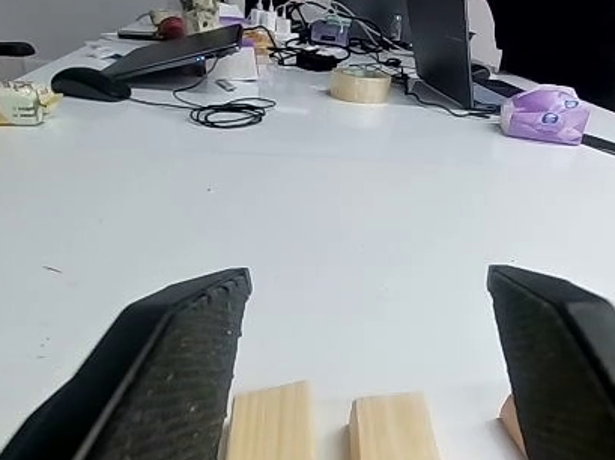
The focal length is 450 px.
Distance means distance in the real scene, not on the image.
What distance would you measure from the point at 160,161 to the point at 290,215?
0.175 m

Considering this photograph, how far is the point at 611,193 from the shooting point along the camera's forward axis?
0.517 meters

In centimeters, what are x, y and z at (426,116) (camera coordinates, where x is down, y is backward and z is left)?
(-19.9, -79.0, -20.9)

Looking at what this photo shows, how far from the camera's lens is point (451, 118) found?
794 millimetres

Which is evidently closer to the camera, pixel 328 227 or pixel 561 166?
pixel 328 227

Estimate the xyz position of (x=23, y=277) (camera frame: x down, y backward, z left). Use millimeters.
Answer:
(30, -302, 174)

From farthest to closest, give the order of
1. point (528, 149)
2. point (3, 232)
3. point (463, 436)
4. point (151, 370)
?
point (528, 149) > point (3, 232) > point (463, 436) > point (151, 370)

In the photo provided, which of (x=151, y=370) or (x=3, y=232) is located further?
(x=3, y=232)

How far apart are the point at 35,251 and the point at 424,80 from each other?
0.926 m

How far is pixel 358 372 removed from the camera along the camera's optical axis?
243 millimetres

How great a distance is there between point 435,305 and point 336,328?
74 mm

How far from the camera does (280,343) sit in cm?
26.0

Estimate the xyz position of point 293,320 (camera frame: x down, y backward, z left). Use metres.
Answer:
(0.056, -0.278, 0.008)

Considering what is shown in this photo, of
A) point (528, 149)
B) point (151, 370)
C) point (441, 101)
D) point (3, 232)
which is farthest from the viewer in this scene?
point (441, 101)

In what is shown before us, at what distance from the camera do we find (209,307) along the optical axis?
3.26 inches

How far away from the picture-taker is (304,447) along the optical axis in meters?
0.180

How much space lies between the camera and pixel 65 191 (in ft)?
1.360

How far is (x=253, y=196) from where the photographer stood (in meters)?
0.434

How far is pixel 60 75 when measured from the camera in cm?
68.3

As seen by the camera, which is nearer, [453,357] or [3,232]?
[453,357]

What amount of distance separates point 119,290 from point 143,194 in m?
0.145

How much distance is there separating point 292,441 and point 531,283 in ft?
0.442

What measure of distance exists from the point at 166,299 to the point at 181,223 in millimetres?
310
